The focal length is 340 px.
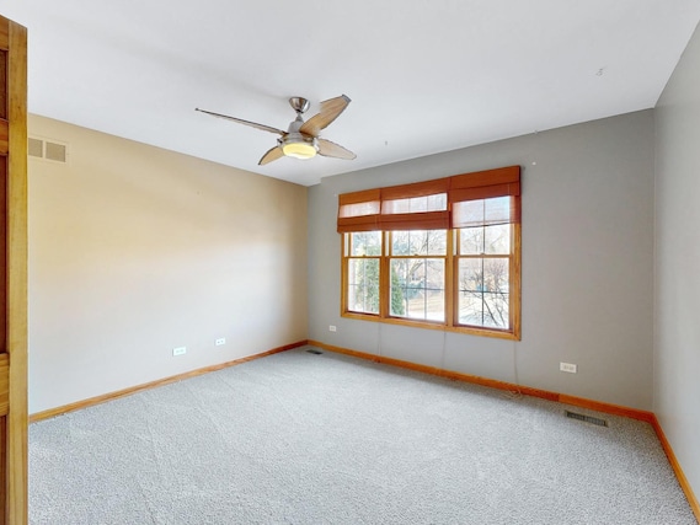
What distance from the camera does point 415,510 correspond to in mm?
1908

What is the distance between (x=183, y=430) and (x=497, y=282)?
341cm

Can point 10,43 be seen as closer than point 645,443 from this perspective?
Yes

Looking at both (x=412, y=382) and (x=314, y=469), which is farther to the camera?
(x=412, y=382)

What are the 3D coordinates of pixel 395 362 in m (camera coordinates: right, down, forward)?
(0.60, 1.33, 4.50)

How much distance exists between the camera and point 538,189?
11.5 ft

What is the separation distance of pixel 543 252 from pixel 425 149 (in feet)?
5.68

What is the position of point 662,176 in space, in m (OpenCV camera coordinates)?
(2.48, -0.68, 2.73)

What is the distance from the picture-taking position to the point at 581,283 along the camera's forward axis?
3.27 m

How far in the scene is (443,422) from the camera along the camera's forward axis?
2.95 m

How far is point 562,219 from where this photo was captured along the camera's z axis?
3.36m

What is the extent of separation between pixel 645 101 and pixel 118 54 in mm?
3980

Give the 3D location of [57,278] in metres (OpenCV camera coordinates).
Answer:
(-2.70, 0.15, 3.02)

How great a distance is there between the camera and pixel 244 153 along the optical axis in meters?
3.98

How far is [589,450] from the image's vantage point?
2518 mm

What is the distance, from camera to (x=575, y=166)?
330cm

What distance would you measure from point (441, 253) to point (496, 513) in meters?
2.76

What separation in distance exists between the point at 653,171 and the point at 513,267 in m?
1.38

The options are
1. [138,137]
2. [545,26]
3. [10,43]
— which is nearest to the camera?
[10,43]

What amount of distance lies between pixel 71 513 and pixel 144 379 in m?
1.93

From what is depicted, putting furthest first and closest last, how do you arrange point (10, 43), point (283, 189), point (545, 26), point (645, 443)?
point (283, 189) > point (645, 443) > point (545, 26) > point (10, 43)

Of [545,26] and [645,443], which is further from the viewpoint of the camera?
[645,443]

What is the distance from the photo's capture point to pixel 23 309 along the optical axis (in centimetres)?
101
